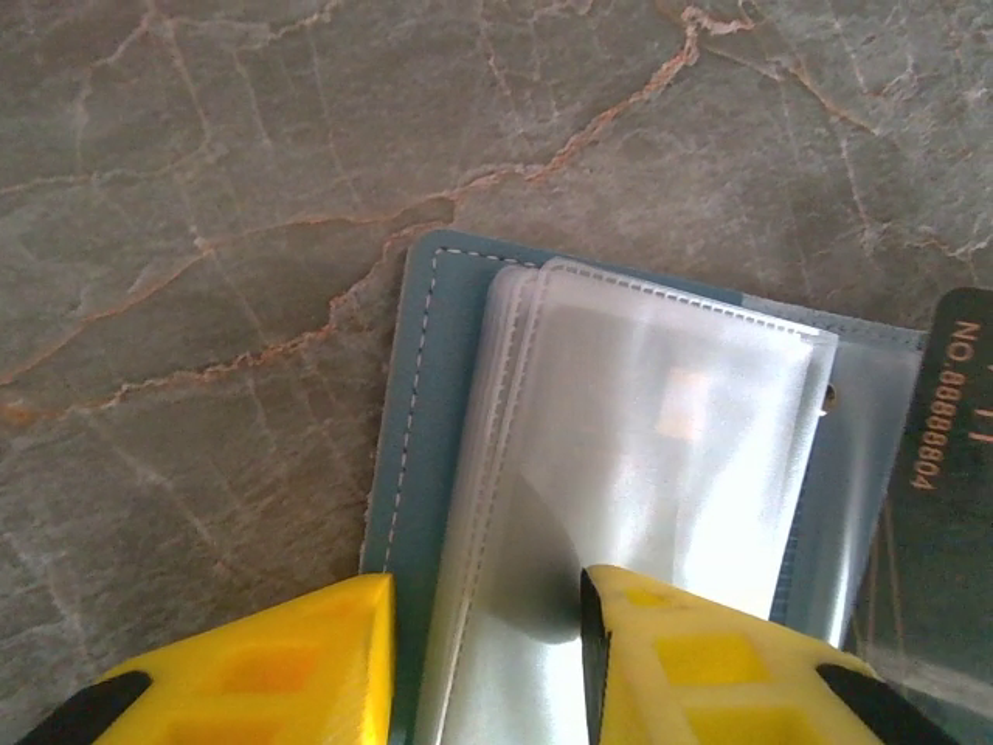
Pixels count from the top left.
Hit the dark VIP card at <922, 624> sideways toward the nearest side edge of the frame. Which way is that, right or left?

Right

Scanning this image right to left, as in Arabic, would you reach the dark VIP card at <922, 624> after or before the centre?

Before

